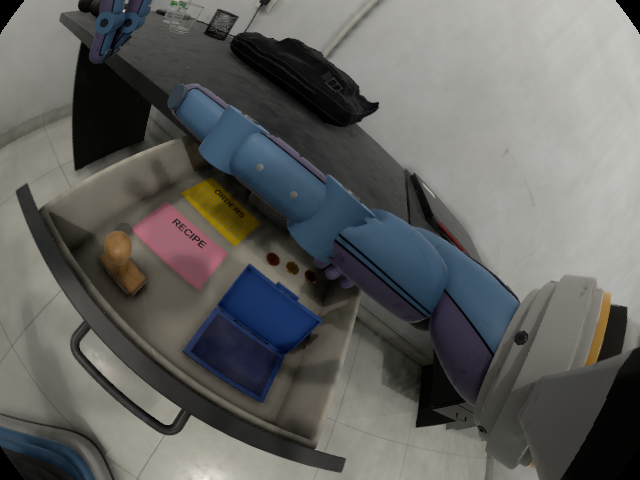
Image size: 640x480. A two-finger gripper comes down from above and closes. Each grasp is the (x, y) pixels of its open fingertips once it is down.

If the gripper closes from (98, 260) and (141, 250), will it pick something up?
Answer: Yes

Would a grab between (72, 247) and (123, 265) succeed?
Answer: No

